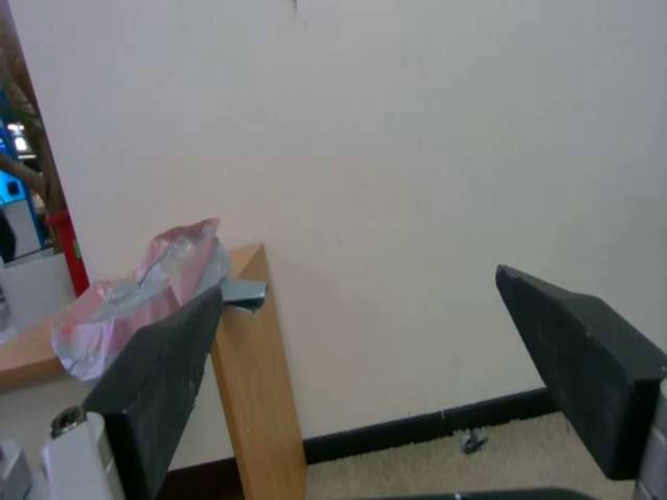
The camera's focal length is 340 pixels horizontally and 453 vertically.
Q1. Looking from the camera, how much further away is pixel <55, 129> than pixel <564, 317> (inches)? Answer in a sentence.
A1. Seen from the camera, pixel <55, 129> lies further off than pixel <564, 317> by about 24.9in.

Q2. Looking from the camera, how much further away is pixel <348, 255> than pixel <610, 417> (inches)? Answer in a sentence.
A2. Seen from the camera, pixel <348, 255> lies further off than pixel <610, 417> by about 27.6in.

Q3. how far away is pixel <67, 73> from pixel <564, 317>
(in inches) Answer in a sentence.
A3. A string stretched from pixel <564, 317> to pixel <67, 73> would measure 36.1in.

